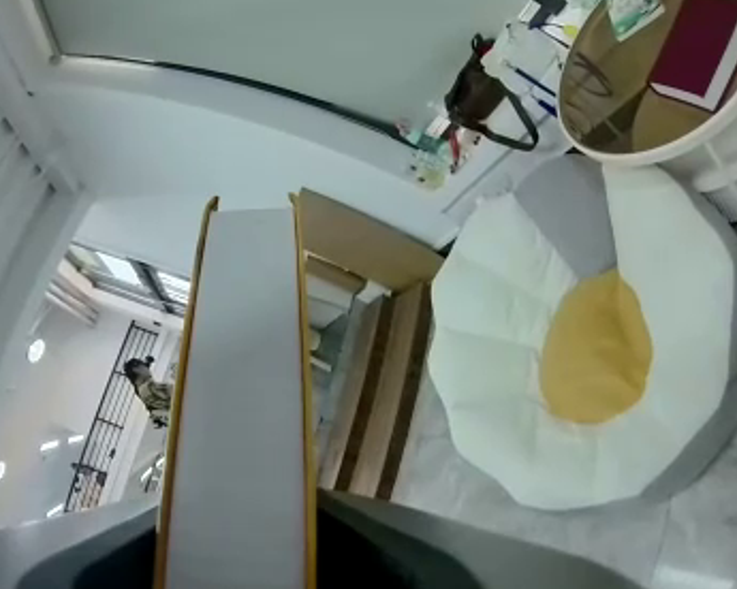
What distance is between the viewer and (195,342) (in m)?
0.084

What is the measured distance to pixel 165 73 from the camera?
125.8 centimetres

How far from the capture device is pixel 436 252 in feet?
6.700

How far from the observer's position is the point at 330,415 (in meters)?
2.241

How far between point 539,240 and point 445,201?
2.541 ft

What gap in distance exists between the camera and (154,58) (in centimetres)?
123.2

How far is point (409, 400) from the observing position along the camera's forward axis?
1.786 metres

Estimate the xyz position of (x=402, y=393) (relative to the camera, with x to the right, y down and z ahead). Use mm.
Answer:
(204, 542, 1784)

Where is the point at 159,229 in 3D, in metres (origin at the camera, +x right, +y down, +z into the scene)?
(-1.778, -0.634, 2.422)

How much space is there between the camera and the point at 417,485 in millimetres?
1417

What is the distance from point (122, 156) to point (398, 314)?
2077mm

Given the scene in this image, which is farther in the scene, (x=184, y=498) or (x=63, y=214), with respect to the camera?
(x=63, y=214)

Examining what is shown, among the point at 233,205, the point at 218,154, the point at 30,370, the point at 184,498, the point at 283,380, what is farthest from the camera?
the point at 30,370

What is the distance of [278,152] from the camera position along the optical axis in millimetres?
1521

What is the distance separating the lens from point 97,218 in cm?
231.5

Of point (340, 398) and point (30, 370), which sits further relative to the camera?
point (30, 370)

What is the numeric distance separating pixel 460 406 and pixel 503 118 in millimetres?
1070

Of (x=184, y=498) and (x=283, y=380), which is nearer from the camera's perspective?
(x=184, y=498)

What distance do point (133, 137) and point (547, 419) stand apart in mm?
2222

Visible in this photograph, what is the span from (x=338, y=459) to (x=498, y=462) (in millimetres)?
1348

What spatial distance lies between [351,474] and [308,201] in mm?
1654

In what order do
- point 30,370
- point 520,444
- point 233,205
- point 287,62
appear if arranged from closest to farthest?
1. point 520,444
2. point 287,62
3. point 233,205
4. point 30,370

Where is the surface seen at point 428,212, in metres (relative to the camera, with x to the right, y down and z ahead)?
(0.317, -0.425, 1.744)
